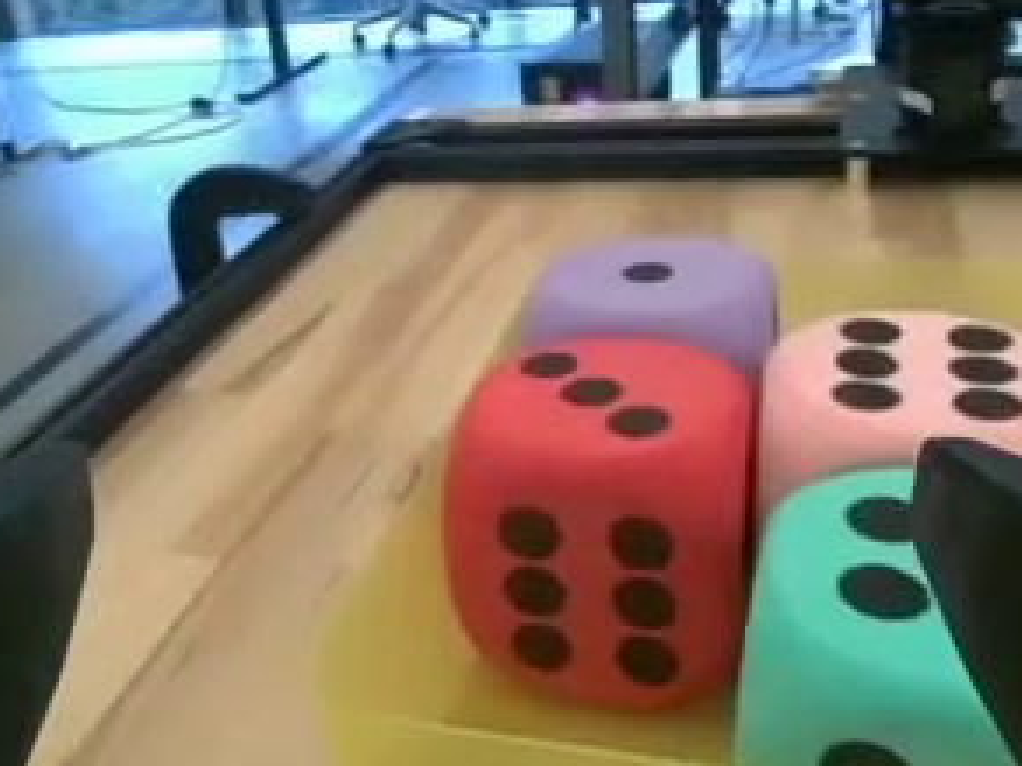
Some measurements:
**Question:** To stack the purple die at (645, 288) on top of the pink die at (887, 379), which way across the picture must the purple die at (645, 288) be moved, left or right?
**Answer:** Right

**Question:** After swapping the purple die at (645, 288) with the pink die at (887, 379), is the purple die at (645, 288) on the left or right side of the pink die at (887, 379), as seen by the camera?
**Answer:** Right

